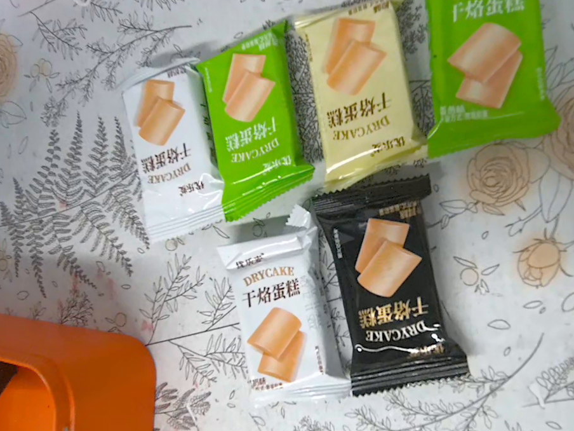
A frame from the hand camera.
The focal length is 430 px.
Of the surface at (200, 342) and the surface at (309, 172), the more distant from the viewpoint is the surface at (200, 342).
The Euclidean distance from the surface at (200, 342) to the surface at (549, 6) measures 0.228 m.
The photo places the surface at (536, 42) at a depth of 0.163 m.
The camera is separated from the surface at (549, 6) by 0.174 m.
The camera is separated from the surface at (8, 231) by 0.316 m.
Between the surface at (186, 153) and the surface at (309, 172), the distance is 0.070 m.
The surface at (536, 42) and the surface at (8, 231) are 0.330 m apart.
